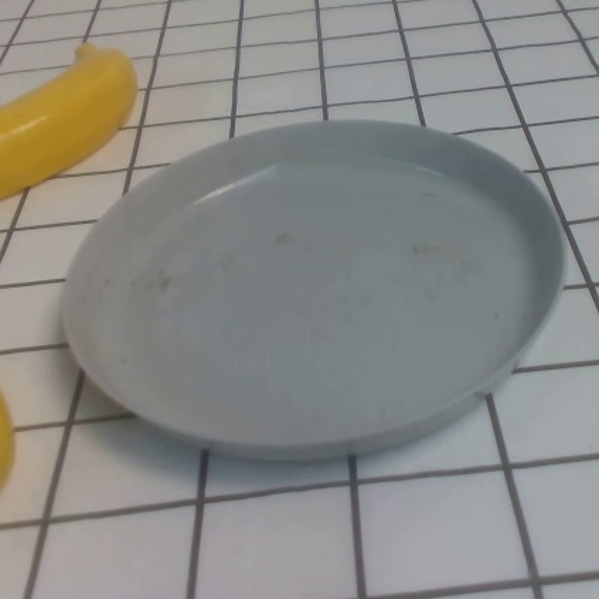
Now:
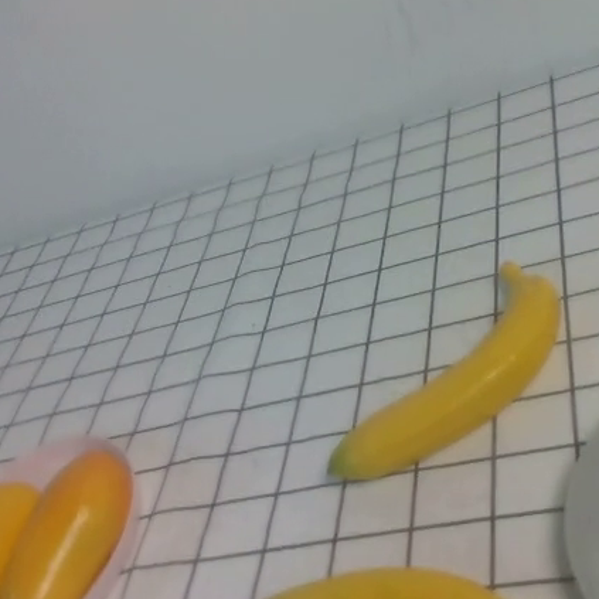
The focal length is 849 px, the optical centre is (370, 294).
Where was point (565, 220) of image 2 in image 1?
[170, 25]
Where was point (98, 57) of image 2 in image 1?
out of view
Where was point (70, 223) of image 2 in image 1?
out of view
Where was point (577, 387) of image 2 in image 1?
[136, 167]
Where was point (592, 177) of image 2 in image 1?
out of view
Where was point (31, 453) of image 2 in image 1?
out of view
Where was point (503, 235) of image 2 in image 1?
[94, 33]
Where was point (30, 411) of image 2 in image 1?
out of view
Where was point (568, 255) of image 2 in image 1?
[163, 54]
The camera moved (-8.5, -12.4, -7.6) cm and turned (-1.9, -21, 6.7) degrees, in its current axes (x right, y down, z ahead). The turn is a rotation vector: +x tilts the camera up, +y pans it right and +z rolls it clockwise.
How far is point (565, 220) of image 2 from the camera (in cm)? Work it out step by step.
In image 1: (170, 25)
Lens distortion: small
Corrected for the turn = (170, 25) rotated by (1.9, 21, -6.7) degrees = (453, 7)
Shift in y = 7 − 220 = -213 px
Pixels from centre = 7 − 294 = -287 px
Depth = (focal length × move down − pixels from centre × move ahead) ÷ shift = (849 × (-12.4) − (-287) × (-7.6)) ÷ (-213) = (-10527.6 − 2181.2) ÷ (-213) = -12708.8 ÷ (-213) = 59.7 cm
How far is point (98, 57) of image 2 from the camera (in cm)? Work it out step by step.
In image 1: out of view, so can't triangulate
Depth by eye ≈ 78.0 cm
